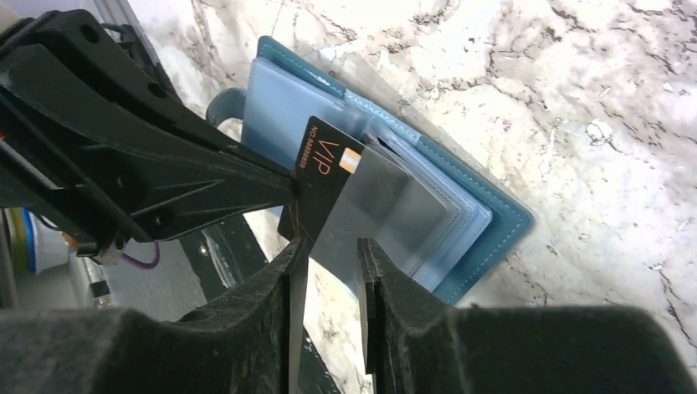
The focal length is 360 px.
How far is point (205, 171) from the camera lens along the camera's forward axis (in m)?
0.172

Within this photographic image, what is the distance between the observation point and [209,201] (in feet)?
0.618

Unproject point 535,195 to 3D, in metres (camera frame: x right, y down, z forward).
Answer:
(0.073, -0.001, 0.141)

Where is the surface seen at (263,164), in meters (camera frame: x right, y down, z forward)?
(-0.043, -0.017, 0.184)

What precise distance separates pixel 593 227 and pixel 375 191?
8.6cm

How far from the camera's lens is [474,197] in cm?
15.2

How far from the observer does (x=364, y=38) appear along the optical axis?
18.9cm

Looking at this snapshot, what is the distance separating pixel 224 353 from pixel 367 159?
0.397ft

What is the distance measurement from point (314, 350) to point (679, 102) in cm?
23.8

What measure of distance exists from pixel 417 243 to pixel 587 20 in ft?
0.345

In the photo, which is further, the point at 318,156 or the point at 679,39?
the point at 318,156

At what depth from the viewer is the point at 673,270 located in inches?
4.53

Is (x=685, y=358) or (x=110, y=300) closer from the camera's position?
(x=685, y=358)

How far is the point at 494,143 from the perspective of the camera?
0.149 meters

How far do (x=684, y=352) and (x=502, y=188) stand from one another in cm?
7.8

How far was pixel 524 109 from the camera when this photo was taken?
14.0 cm

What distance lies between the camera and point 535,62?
135 mm

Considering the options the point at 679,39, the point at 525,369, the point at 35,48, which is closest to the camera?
the point at 525,369

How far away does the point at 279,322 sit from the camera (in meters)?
0.090

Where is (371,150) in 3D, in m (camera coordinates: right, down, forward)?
(0.010, -0.021, 0.160)

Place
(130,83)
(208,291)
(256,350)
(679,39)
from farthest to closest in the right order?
(208,291) > (130,83) > (679,39) > (256,350)

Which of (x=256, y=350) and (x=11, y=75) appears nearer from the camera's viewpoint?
(x=256, y=350)

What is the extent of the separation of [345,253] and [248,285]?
0.341ft
